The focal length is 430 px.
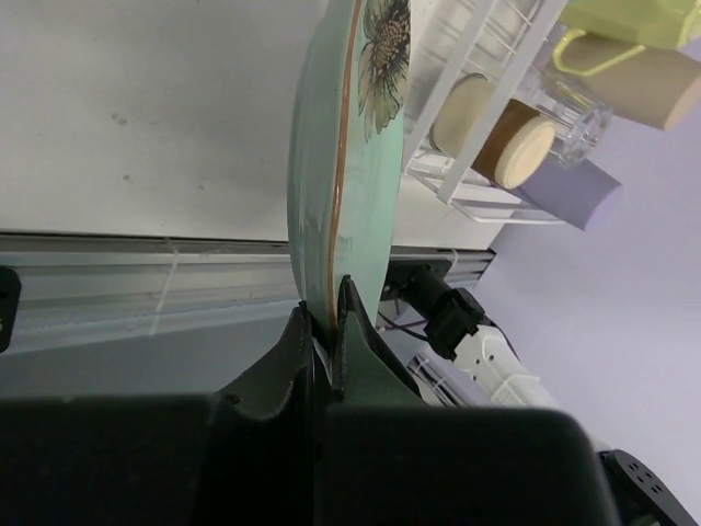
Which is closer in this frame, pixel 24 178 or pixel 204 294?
pixel 24 178

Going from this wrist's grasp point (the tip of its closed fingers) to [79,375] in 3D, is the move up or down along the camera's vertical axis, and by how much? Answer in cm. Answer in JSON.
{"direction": "down", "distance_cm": 7.6}

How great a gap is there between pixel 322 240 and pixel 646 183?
0.782 meters

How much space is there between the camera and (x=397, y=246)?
590mm

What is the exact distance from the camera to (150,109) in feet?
0.875

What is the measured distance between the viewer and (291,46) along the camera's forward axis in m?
0.302

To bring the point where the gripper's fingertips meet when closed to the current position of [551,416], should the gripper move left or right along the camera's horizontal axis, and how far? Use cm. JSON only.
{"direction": "right", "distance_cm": 2.2}

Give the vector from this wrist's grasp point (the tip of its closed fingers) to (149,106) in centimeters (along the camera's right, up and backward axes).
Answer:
(-11.8, 11.7, -11.6)

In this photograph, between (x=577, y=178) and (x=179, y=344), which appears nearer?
(x=179, y=344)

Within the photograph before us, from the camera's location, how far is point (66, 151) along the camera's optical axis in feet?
0.824

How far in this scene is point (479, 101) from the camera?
360mm

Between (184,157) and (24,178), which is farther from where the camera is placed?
(184,157)

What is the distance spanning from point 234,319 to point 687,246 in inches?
27.87

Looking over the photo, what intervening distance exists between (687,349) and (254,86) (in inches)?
30.35

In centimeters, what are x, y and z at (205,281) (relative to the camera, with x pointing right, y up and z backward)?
(-13.1, -1.4, -39.0)

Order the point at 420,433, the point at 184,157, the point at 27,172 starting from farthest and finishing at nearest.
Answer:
the point at 184,157
the point at 27,172
the point at 420,433

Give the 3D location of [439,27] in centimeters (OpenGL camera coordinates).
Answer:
(8.2, 21.5, -38.4)

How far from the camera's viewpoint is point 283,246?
436 millimetres

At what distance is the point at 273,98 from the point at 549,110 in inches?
10.41

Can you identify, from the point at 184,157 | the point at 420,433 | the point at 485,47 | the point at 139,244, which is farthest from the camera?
the point at 485,47

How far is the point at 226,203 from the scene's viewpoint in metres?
0.353

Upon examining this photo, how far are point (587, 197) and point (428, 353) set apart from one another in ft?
1.933

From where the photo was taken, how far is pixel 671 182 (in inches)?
27.19

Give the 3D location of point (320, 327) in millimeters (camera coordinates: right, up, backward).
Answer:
(-8, -17, -121)

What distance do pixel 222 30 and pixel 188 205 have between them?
0.420 feet

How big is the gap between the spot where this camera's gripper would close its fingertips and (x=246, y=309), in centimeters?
32.3

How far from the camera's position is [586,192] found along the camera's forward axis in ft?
1.463
